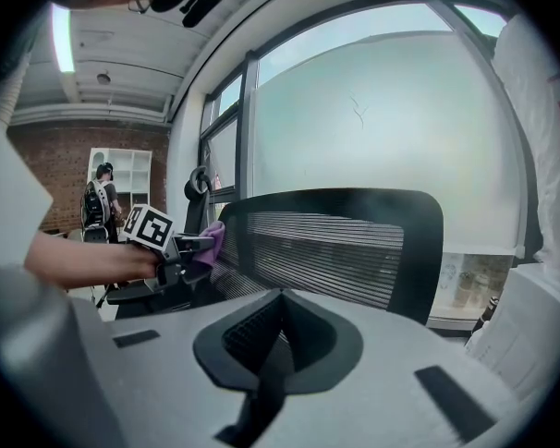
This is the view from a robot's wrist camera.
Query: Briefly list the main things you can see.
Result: Mesh chair, purple cloth, windows, shelves, brick wall, people, ceiling light, grippers
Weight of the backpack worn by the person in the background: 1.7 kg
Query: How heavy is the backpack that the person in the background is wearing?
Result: The backpack weighs 1.7 kg.
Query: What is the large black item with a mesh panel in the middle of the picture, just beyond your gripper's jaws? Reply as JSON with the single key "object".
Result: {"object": "office chair backrest"}
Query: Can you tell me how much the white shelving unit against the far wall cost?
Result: No, I can't tell what the shelving unit cost from a photo.
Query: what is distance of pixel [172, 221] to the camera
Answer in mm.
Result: 227 millimetres
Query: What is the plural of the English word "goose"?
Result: The plural of "goose" is "geese".
